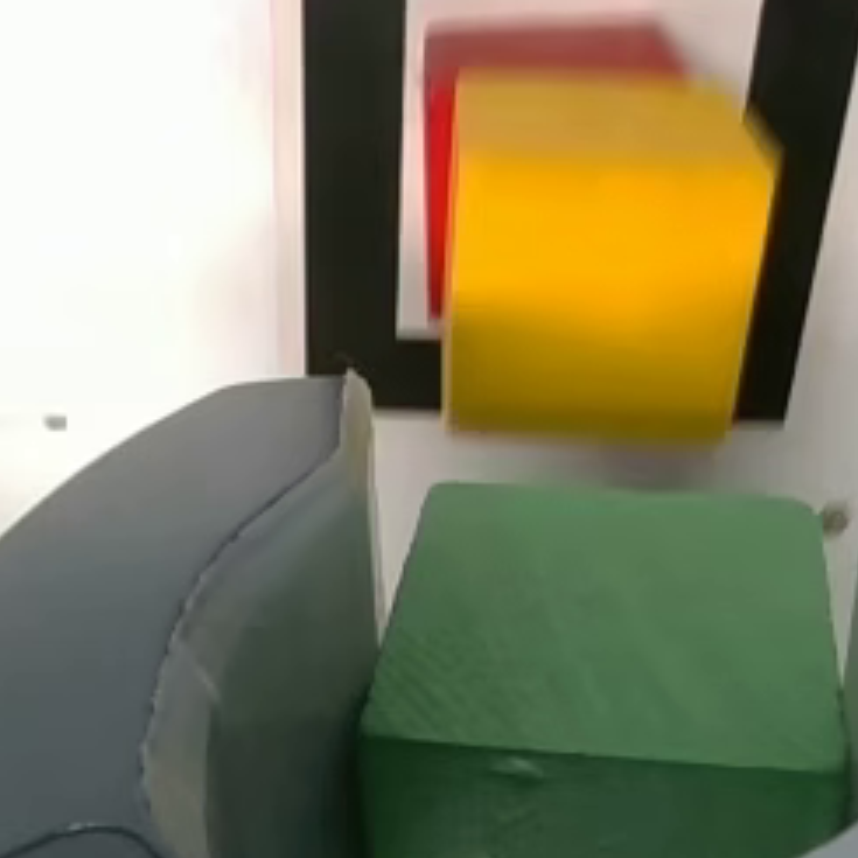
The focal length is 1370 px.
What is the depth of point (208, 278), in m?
0.267
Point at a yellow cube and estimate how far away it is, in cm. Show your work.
Pixel: (611, 197)
Edge pixels: (453, 248), (761, 264)
Size in pixels = √((761 - 453)² + (264 - 248)²) = 308 px
Physical size ≈ 4.0 cm
Distance = focal length · physical size / size in pixels = 1370 · 4.0 / 308 = 17.8 cm
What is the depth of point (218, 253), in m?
0.264
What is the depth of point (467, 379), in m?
0.187
